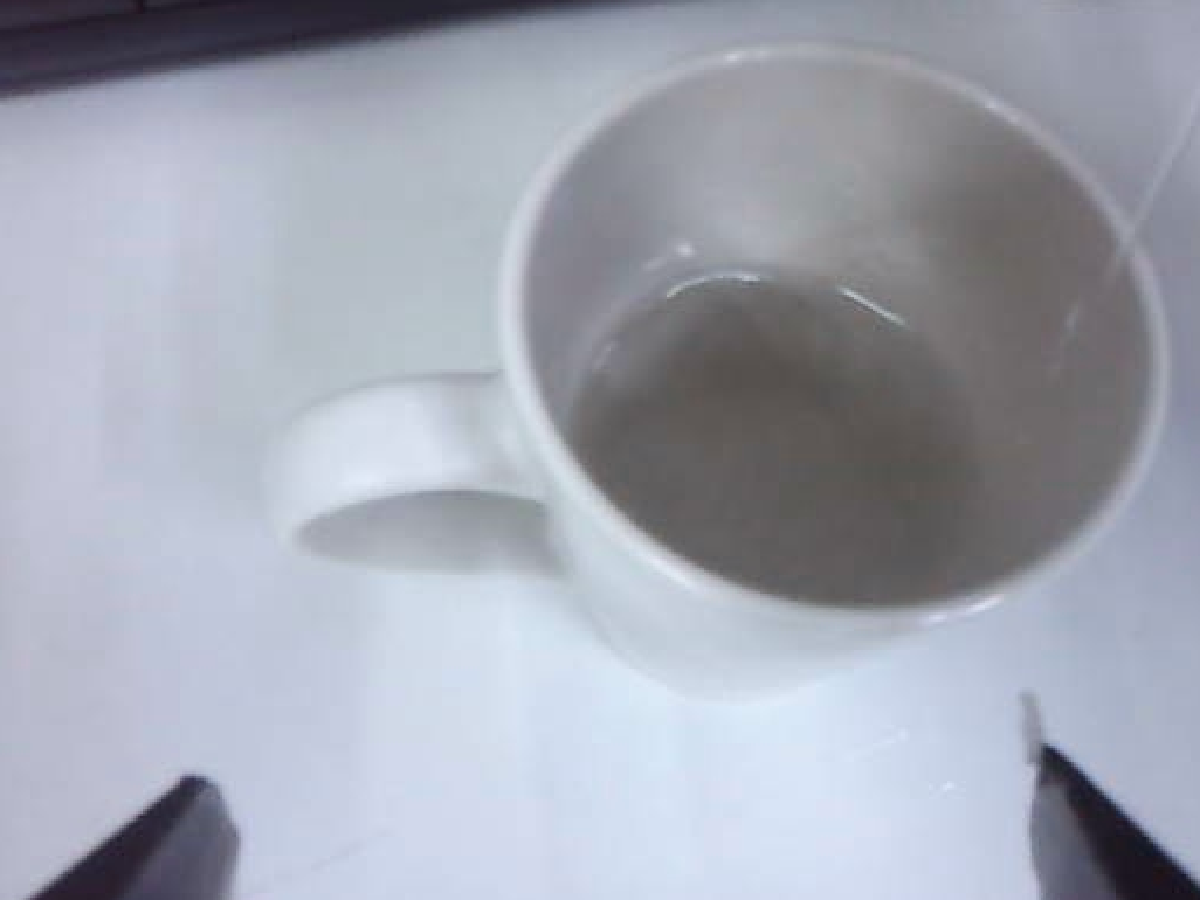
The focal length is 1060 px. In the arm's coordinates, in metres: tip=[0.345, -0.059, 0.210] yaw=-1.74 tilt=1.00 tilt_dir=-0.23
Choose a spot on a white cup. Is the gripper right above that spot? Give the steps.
White cup: pixel (833, 356)
Where the gripper would land: (605, 880)
Error right in the image ≈ 0.037 m
Error up in the image ≈ 0.091 m
Image right, in the arm's axes = (cos(yaw), sin(yaw)) = (cos(-1.74), sin(-1.74)) = (-0.168, -0.986)
Image up, in the arm's axes = (-sin(yaw), cos(yaw)) = (0.986, -0.168)
Move = error right × image right + error up × image up = 0.037 × (-0.168, -0.986) + 0.091 × (0.986, -0.168) = (0.084, -0.052) m
Target = tip + move = (0.345, -0.059) + (0.084, -0.052) = (0.429, -0.111) m
Distance to move = √(0.084² + (-0.052)²) = 0.099 m
Lined up (within 0.02 m)? 0.099 ≥ 0.02, so no
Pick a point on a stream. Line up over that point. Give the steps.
Stream: pixel (1194, 111)
Where the gripper would land: (605, 880)
Error right in the image ≈ 0.157 m
Error up in the image ≈ 0.205 m
Image right, in the arm's axes = (cos(yaw), sin(yaw)) = (cos(-1.74), sin(-1.74)) = (-0.168, -0.986)
Image up, in the arm's axes = (-sin(yaw), cos(yaw)) = (0.986, -0.168)
Move = error right × image right + error up × image up = 0.157 × (-0.168, -0.986) + 0.205 × (0.986, -0.168) = (0.176, -0.189) m
Target = tip + move = (0.345, -0.059) + (0.176, -0.189) = (0.521, -0.248) m
Distance to move = √(0.176² + (-0.189)²) = 0.258 m
Lined up to begin with (within 0.02 m)? 0.258 ≥ 0.02, so no
